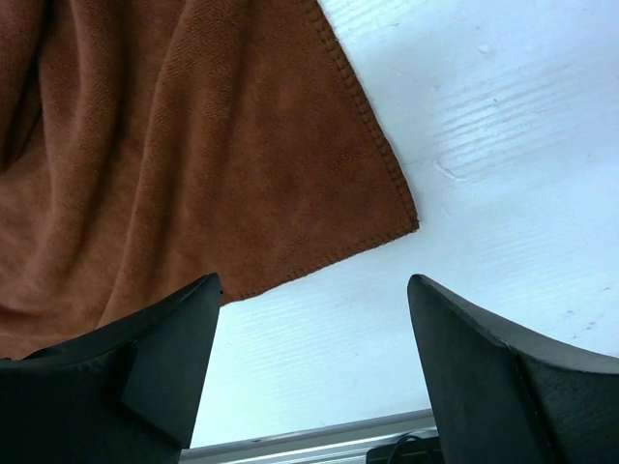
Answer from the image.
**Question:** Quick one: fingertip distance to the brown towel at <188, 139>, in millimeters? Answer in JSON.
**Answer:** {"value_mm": 101}

